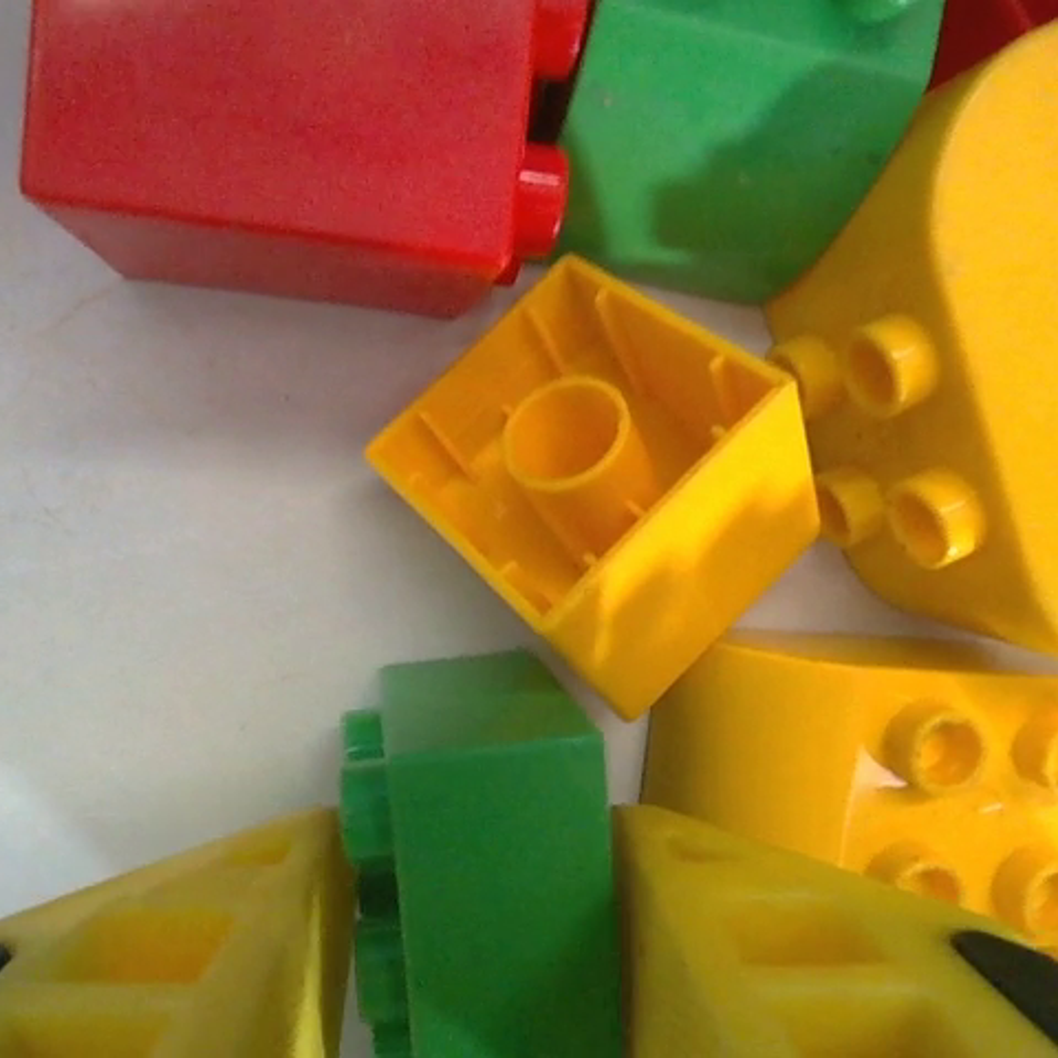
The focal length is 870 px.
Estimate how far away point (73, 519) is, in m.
0.096
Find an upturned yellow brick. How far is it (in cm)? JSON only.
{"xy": [607, 474], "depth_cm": 7.9}
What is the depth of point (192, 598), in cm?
9.9
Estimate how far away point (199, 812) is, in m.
0.102
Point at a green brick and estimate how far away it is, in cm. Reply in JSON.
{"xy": [468, 794], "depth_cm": 7.5}
